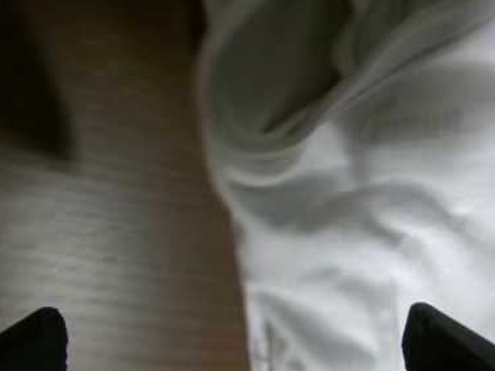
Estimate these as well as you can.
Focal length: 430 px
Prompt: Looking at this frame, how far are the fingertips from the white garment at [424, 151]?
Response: About 4 in from the white garment at [424, 151].

